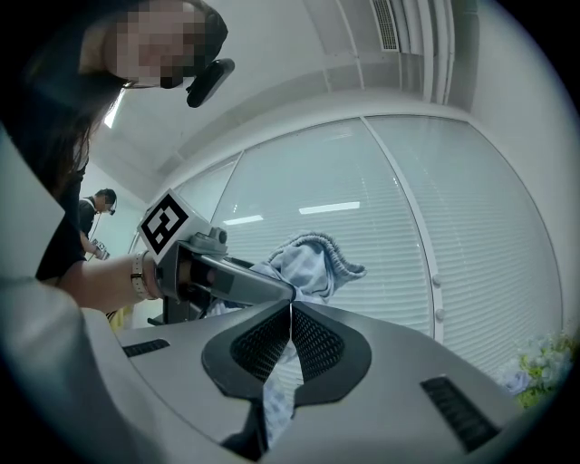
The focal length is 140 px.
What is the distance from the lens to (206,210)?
2.932 feet

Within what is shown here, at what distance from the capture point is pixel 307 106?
1192 mm

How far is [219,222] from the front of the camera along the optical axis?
0.770 m

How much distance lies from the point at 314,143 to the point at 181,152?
273.3 centimetres

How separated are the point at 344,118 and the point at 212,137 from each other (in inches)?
85.22

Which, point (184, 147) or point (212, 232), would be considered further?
point (184, 147)

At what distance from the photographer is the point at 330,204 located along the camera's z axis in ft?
1.839

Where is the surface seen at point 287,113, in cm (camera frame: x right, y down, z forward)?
(-3.3, -131.4, 125.0)

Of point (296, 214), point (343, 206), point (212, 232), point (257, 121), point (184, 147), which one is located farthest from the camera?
point (184, 147)

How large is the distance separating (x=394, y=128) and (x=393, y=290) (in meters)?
0.973

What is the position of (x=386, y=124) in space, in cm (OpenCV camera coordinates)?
(65.1, -72.7, 67.5)

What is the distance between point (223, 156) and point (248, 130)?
0.509m

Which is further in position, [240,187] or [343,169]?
[240,187]

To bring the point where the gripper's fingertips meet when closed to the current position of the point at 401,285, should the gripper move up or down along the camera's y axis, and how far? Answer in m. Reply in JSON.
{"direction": "down", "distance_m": 0.115}

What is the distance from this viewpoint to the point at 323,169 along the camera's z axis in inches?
26.30

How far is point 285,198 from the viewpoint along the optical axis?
0.670m

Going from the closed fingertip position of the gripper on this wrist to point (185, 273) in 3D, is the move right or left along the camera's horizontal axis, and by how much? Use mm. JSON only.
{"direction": "left", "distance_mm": 114}

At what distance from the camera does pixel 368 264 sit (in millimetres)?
408

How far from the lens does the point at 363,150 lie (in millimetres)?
632

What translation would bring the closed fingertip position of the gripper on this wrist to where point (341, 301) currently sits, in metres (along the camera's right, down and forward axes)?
(0.165, 0.167, 0.282)

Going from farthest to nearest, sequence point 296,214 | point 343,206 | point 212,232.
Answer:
point 296,214, point 343,206, point 212,232

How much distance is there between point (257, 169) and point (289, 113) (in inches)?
37.29

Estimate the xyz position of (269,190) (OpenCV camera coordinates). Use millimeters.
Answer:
(-117, -225, 735)

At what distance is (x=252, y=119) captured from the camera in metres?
1.674

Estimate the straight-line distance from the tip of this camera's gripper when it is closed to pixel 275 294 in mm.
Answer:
32

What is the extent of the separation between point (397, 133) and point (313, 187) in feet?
2.206

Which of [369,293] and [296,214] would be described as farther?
[296,214]
